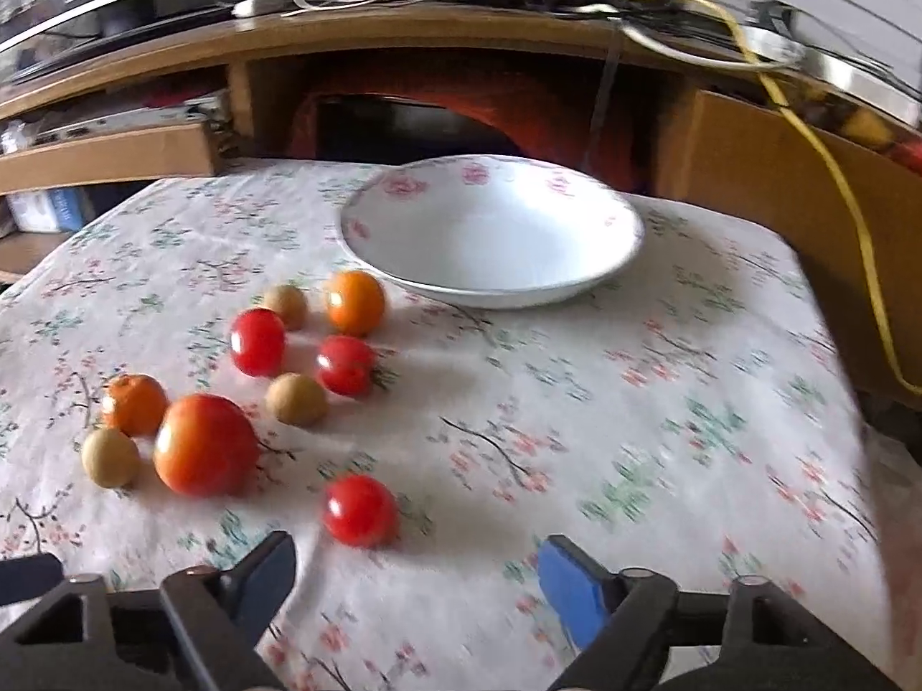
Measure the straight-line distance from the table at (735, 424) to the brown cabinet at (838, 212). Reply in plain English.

About 10.5 inches.

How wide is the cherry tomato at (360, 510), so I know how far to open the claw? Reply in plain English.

Roughly 1.0 inches.

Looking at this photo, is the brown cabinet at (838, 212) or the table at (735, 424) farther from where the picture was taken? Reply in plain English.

Probably the brown cabinet.

